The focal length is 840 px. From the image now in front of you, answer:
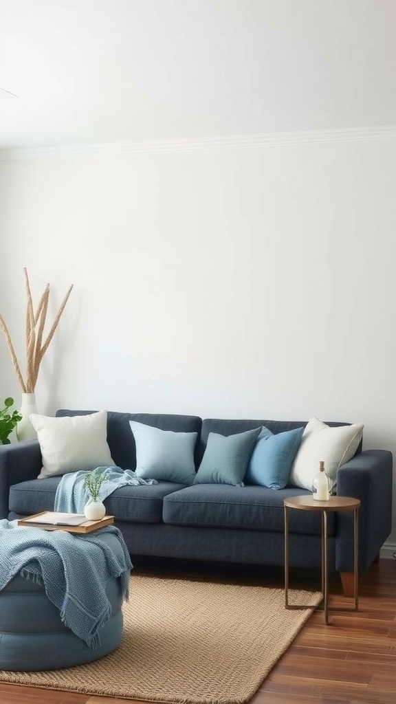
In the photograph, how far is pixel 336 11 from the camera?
379cm

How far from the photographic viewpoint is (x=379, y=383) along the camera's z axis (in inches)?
220

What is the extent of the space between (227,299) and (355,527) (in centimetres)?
211

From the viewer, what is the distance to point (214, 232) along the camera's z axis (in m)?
5.98

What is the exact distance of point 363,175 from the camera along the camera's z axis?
5.65 metres

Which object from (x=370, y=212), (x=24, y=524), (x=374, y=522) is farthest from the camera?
(x=370, y=212)

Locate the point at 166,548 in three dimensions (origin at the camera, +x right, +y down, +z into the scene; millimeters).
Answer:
(-182, 1145, 4910)

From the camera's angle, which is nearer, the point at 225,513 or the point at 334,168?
the point at 225,513

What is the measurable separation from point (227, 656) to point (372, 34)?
2.96 metres

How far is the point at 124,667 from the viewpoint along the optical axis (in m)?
3.44

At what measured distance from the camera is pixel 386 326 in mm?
5582

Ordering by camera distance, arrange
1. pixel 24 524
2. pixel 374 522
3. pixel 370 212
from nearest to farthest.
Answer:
pixel 24 524, pixel 374 522, pixel 370 212

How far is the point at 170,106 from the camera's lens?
5262mm

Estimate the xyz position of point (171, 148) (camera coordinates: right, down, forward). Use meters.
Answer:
(-0.19, -1.47, 6.07)

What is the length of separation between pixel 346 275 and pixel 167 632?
2.79m

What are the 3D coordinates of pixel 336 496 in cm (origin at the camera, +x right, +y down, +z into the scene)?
(75, 78, 455)

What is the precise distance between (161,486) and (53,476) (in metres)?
0.79

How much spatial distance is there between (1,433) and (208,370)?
1.52 metres

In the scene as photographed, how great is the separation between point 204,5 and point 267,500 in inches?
102

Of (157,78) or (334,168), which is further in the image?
(334,168)

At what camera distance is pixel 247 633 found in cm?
388

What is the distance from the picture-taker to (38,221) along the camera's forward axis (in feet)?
21.1

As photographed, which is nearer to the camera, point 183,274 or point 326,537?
point 326,537
